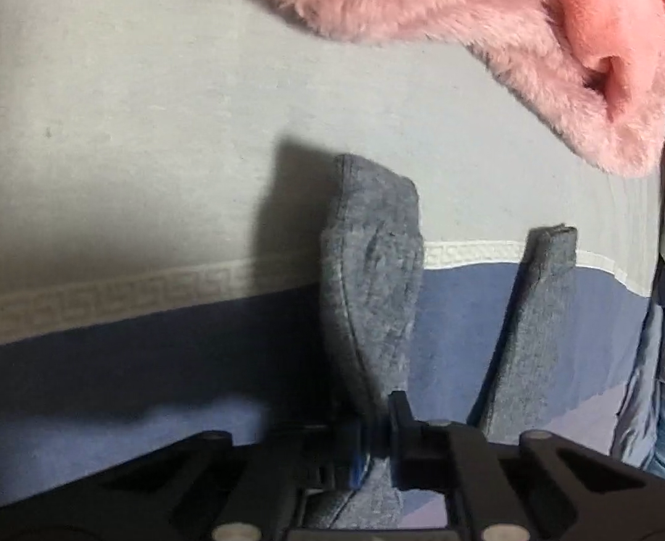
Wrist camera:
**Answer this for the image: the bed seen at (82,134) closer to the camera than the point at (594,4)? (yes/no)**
yes

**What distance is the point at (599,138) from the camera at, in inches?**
9.8 inches

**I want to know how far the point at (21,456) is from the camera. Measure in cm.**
9.4 centimeters

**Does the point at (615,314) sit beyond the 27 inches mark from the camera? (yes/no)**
no

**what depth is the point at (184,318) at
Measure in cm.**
12.1 centimeters

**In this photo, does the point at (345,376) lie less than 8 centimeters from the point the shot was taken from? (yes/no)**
no

